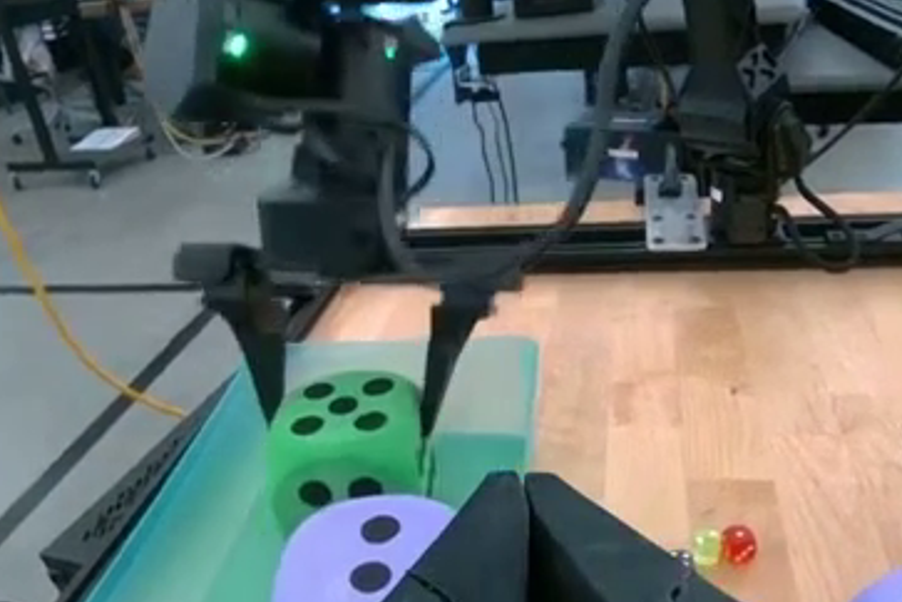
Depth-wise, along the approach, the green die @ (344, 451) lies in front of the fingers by 27.6 cm.
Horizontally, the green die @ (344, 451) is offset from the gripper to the left.
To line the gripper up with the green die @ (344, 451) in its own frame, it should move 6.4 cm left and 13.0 cm down.
